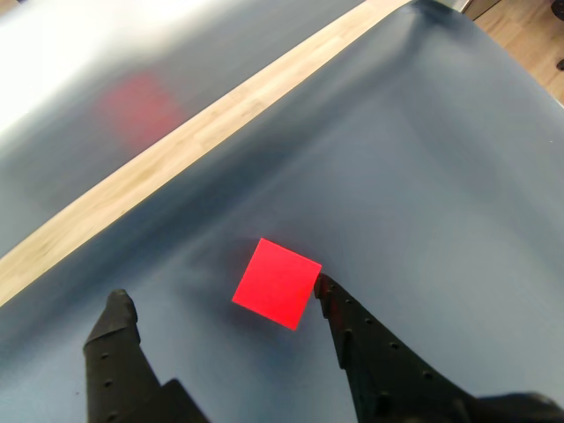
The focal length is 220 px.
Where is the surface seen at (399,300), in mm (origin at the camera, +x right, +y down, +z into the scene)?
(82, 59, 144)

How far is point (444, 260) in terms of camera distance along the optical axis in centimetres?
14.7

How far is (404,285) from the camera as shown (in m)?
0.14

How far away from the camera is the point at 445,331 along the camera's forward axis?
14.2 centimetres

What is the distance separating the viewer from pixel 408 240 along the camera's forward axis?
0.15 metres

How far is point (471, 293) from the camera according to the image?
14.5cm

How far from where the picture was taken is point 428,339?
0.464 feet

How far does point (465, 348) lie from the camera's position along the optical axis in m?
0.14

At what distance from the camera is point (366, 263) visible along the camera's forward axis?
0.15 metres

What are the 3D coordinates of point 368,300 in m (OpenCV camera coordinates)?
(0.061, 0.059, 0.143)
